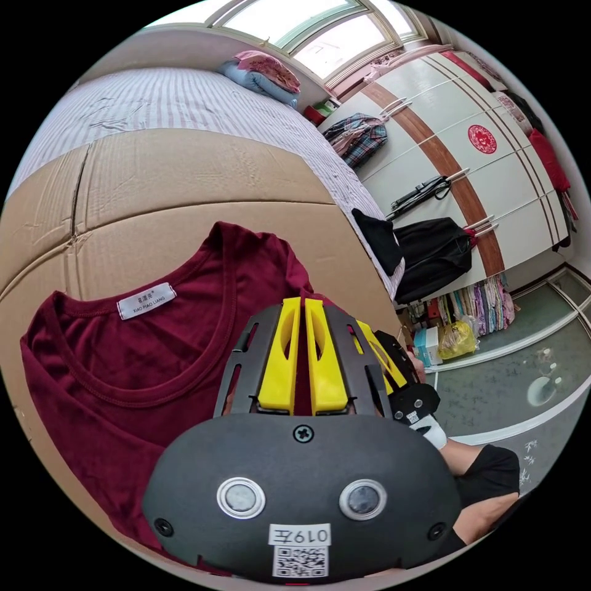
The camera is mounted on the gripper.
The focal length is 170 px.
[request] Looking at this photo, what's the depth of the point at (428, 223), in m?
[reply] 2.277 metres
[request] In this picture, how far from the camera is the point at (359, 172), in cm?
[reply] 274.4 centimetres
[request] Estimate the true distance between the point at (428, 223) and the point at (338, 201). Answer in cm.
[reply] 228.9 centimetres
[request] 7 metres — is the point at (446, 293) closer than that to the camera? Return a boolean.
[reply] true
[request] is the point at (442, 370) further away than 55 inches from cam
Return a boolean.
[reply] true
